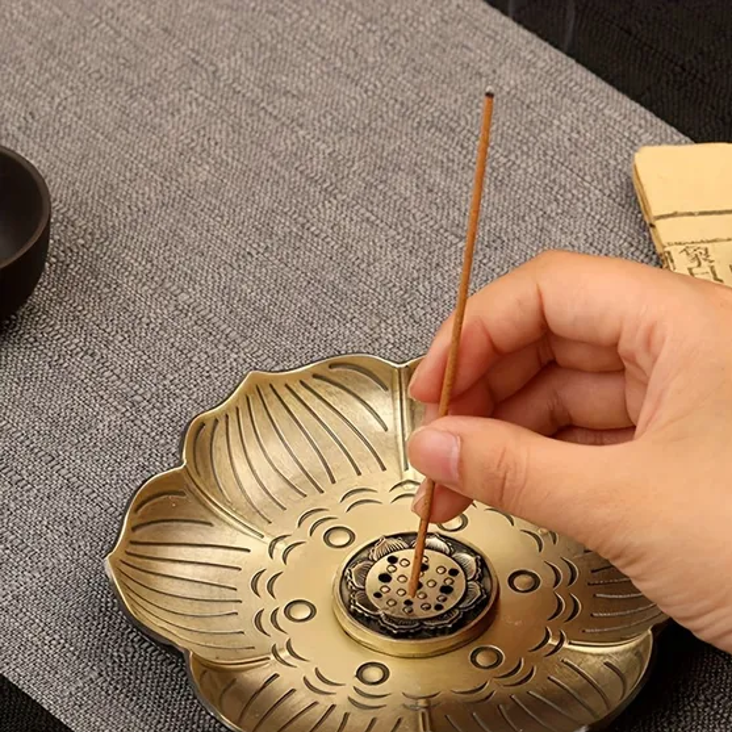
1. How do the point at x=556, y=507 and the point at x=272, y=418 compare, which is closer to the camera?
point at x=556, y=507
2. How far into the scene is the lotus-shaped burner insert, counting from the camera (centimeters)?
46.2
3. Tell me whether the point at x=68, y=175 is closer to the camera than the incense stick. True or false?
False.
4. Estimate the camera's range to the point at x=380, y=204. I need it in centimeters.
58.8
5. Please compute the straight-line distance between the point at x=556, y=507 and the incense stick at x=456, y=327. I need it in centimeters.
4.4
